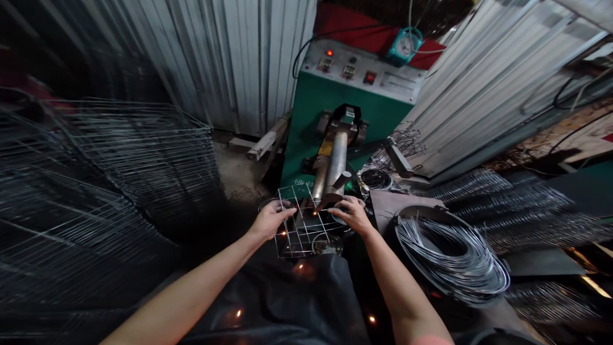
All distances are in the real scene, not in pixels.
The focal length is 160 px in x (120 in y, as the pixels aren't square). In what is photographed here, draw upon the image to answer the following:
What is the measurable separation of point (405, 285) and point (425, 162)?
5.338 ft

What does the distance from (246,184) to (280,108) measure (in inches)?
30.35

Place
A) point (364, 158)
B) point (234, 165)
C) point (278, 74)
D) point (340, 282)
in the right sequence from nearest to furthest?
point (340, 282), point (364, 158), point (278, 74), point (234, 165)

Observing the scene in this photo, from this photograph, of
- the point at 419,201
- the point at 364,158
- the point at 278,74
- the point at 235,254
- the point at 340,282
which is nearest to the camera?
the point at 235,254

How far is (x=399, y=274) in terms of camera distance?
0.290 metres

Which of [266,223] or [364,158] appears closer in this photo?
[266,223]

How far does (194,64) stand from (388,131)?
4.026 ft

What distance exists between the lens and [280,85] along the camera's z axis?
1.040 m

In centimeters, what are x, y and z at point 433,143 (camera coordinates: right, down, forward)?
(108.7, -32.7, 126.8)

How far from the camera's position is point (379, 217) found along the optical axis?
2.157 feet

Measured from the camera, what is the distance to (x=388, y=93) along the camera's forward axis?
1.467ft

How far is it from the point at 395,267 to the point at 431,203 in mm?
687

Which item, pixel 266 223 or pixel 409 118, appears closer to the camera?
pixel 266 223

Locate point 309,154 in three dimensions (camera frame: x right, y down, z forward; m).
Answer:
(0.015, -0.100, 0.685)

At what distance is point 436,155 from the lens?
137.0cm

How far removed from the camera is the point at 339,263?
453 mm

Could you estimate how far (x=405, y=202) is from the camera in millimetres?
747

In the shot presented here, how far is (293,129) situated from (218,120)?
40.56 inches

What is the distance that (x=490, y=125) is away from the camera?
1.047 meters

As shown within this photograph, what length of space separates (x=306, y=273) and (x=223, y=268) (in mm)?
290

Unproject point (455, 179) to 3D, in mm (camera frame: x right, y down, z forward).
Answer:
(1284, 76, 1242)

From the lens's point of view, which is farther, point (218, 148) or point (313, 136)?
point (218, 148)

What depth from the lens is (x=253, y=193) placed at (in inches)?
47.79
